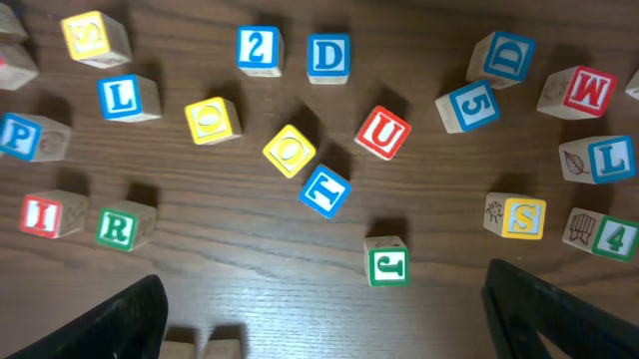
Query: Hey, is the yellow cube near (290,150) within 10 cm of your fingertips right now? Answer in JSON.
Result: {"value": false}
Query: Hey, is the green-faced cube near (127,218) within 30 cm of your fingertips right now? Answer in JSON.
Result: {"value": true}
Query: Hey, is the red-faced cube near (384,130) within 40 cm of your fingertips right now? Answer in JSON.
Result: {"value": true}
